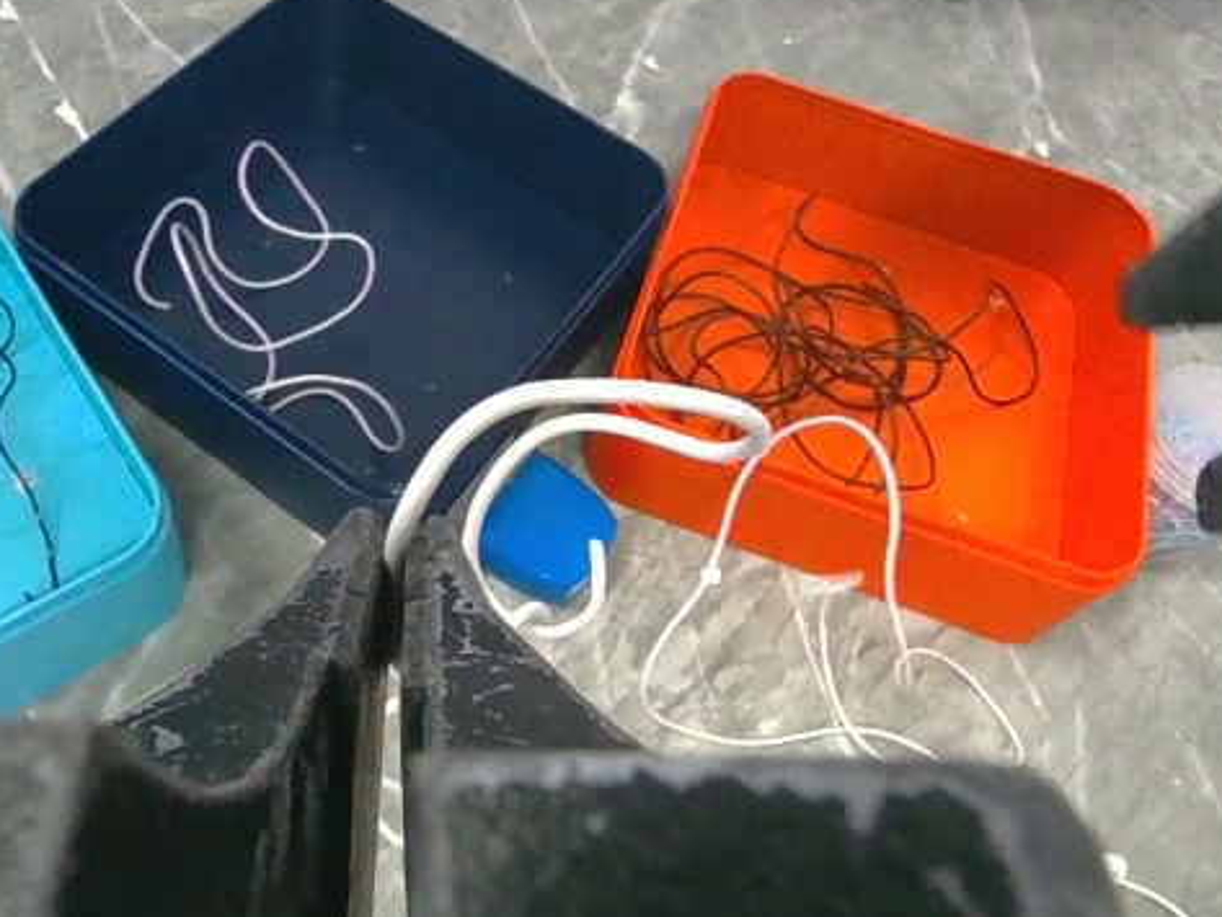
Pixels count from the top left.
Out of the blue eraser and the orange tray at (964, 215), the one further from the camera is the orange tray.
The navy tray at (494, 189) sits 48.8 cm from the camera.
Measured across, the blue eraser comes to 3.8 cm.
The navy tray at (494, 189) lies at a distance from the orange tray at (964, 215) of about 20.5 cm.
